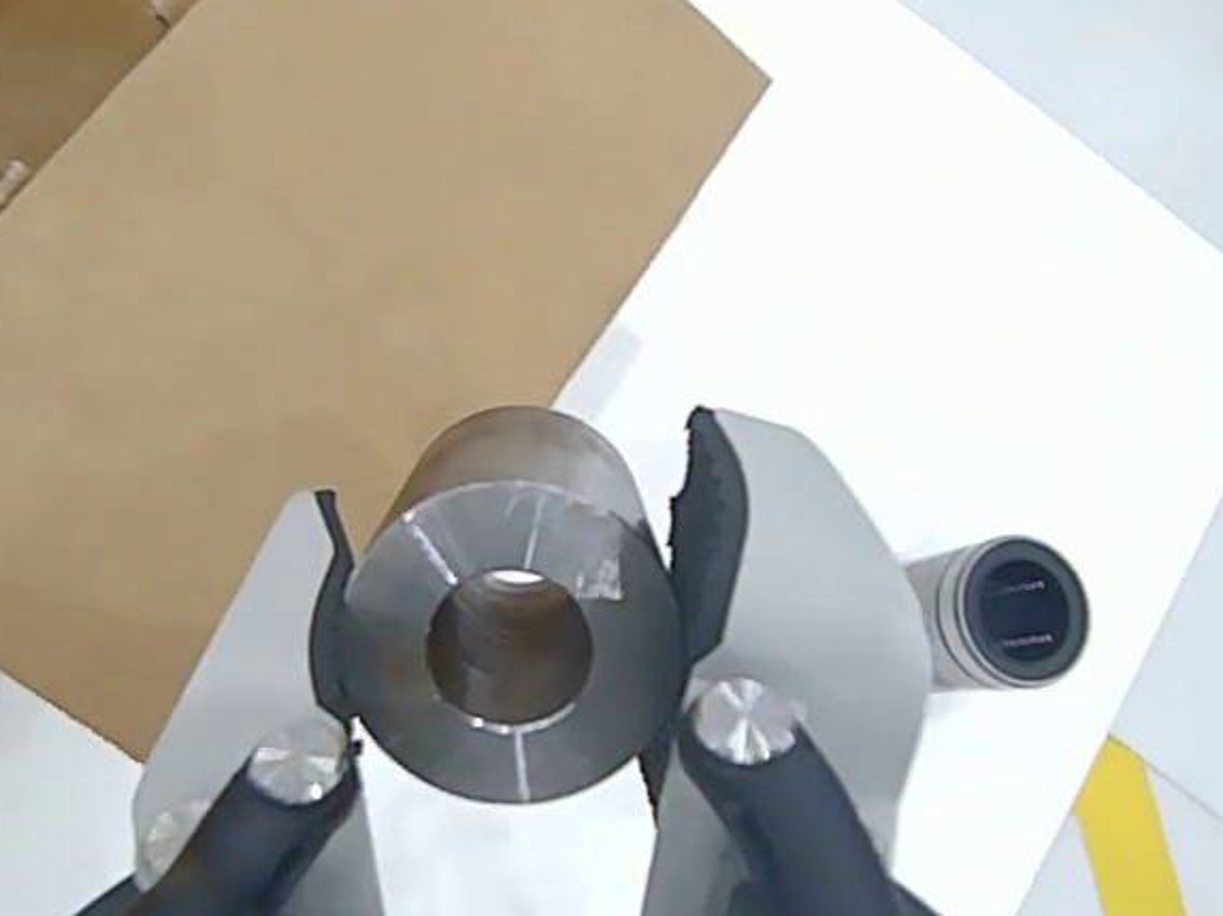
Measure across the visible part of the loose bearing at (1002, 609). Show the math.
True span ≈ 5.1 cm
Opposite edges: (984, 541), (1025, 689)
Span in the image = √((1025 − 984)² + (689 − 541)²) = 154 px
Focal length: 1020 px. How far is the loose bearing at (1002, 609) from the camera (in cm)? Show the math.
Distance from the camera = focal length × true span ÷ span in the image = 1020 × 5.1 ÷ 154 = 33.8 cm
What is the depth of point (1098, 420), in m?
0.44
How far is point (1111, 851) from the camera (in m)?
1.05
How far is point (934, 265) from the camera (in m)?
0.44
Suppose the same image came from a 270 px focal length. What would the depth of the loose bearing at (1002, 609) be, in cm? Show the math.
Distance from the camera = focal length × true span ÷ span in the image = 270 × 5.1 ÷ 154 = 8.9 cm
